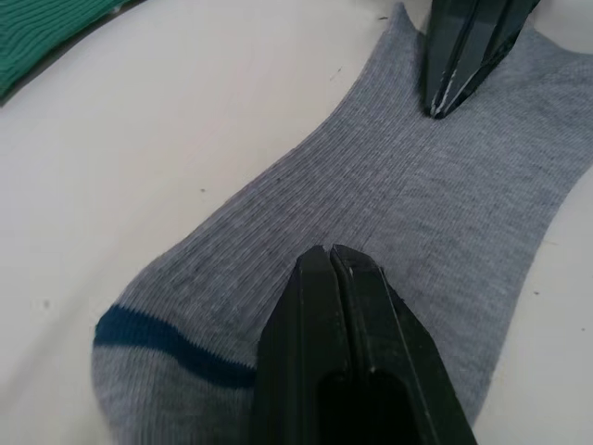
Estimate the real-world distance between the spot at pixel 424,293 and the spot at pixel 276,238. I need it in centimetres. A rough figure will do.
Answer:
Estimated: 4 cm.
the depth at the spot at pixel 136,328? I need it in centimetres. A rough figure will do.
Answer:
That's 8 cm.
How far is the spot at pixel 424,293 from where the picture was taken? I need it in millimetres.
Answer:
The spot at pixel 424,293 sits about 91 mm away.
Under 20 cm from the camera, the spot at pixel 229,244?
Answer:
yes
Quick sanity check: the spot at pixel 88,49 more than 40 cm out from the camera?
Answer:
no
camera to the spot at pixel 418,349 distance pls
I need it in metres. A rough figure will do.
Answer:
Somewhere near 0.06 m.
